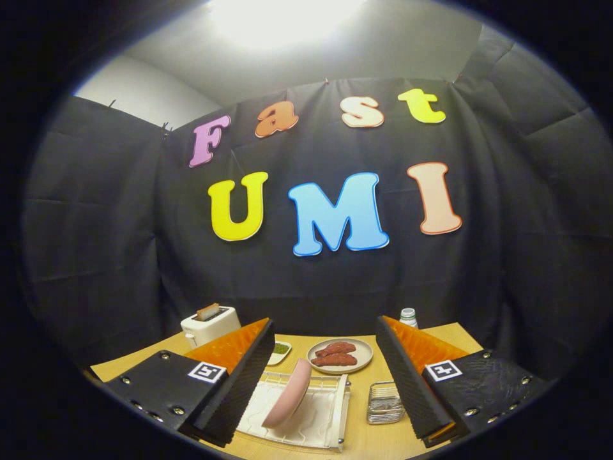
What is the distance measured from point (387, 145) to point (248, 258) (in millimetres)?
751

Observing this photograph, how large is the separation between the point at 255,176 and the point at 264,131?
26.2 centimetres

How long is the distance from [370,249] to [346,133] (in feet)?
1.76

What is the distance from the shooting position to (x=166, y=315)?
3.105 ft

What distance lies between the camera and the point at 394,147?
69.9cm

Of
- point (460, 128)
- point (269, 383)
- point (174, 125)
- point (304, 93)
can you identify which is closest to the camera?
point (269, 383)

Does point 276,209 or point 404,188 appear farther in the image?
point 276,209

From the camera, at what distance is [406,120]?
2.272 feet

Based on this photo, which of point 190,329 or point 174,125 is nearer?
point 190,329

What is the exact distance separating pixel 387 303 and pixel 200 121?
145.8 cm

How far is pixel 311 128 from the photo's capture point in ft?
2.61

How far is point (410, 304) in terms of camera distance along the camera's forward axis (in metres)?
0.63

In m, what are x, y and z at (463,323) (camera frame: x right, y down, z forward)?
(0.600, 0.415, 0.561)

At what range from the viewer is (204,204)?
90.5 centimetres

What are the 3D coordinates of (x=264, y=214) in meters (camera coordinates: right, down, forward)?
(-0.166, -0.068, 0.814)

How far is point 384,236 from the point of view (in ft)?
2.24

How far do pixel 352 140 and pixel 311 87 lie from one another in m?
0.47

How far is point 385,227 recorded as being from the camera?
2.247 feet

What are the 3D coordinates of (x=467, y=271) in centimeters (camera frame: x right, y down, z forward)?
(58.0, 17.1, 58.4)

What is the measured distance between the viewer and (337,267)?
28.24 inches

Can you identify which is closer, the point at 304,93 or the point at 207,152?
the point at 304,93

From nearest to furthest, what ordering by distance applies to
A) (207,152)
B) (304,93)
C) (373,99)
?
(373,99)
(304,93)
(207,152)

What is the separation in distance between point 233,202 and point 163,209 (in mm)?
516
